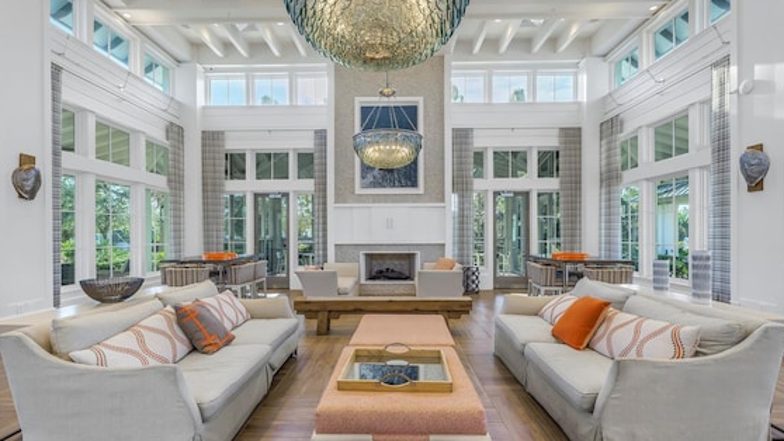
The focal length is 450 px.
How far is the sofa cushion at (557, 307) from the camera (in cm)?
386.7
